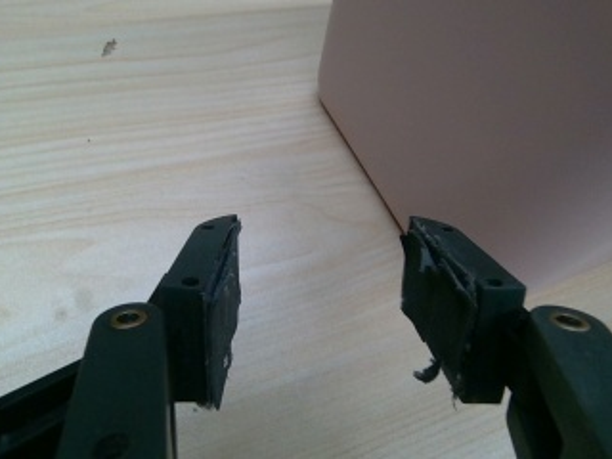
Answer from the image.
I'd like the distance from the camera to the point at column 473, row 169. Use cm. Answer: 14.0
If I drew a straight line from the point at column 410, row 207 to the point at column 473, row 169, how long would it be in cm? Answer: 4.0
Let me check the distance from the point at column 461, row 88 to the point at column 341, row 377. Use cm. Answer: 10.6
